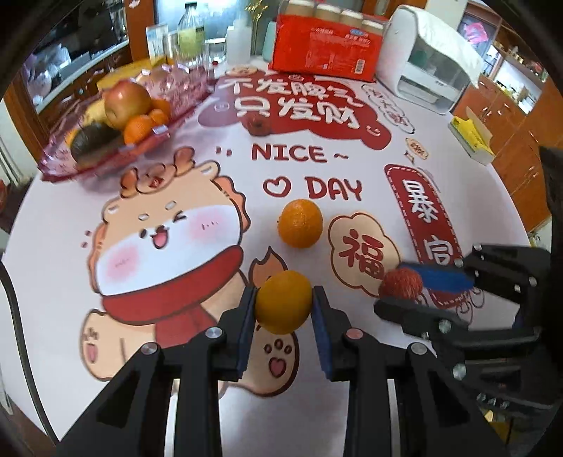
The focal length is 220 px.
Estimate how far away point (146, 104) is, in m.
0.19
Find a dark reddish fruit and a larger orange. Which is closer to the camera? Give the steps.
Dark reddish fruit: at (258, 124), depth: about 24.4 cm
Larger orange: at (299, 223), depth: about 16.9 cm
Comparison: 16.9 < 24.4
Closer to the camera: larger orange
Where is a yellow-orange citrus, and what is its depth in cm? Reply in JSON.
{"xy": [283, 302], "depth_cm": 10.5}
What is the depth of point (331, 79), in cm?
40.6
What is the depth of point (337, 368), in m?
0.07
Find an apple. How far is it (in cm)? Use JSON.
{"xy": [127, 103], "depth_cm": 16.9}
